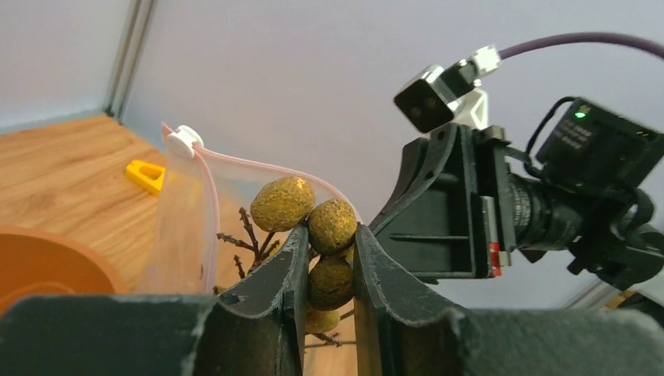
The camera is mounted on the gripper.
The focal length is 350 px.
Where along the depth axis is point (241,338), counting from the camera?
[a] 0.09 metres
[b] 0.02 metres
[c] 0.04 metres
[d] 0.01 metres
[c]
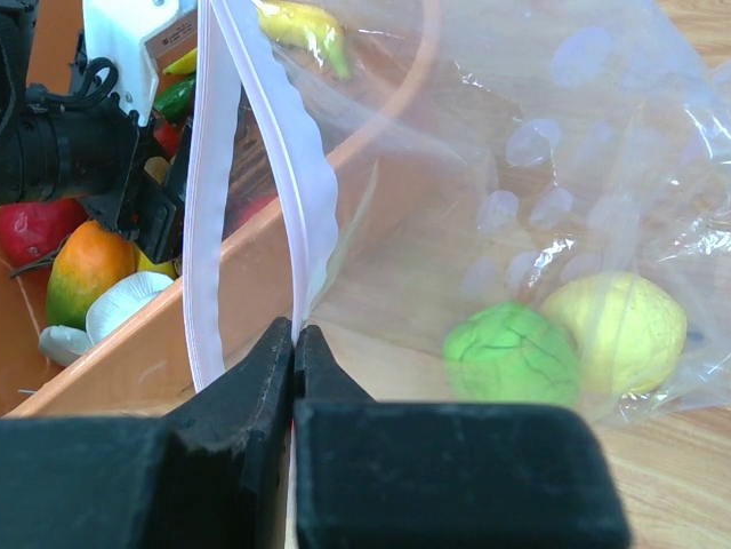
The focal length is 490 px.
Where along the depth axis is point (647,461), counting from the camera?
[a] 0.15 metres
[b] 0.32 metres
[b]
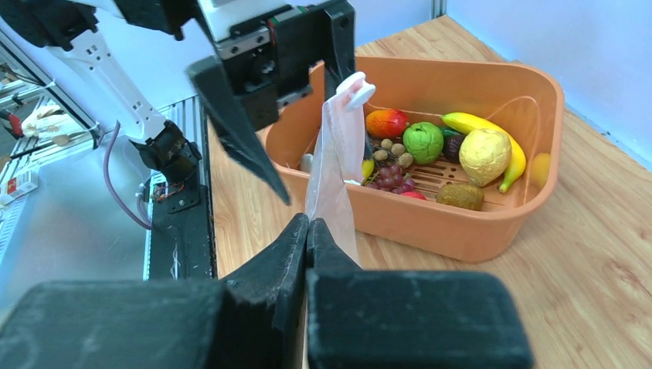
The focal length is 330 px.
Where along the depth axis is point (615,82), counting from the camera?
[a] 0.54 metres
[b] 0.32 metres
[a]
